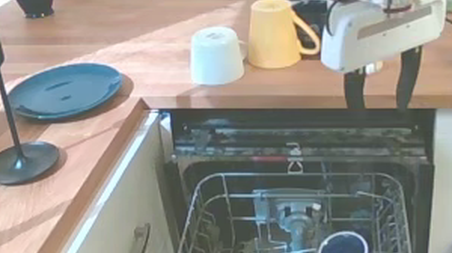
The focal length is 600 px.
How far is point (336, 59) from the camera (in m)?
0.731
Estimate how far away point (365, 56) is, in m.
0.756
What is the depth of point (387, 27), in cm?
76.9
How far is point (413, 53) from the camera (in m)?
0.821
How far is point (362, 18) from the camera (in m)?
0.733
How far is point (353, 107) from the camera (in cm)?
80.2
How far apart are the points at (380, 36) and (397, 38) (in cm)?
3.2
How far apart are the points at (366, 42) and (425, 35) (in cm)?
11.1
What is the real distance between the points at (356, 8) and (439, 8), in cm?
14.2
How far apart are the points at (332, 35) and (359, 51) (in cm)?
4.5
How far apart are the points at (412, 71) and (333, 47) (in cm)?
16.2
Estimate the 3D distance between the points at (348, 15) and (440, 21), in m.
0.174
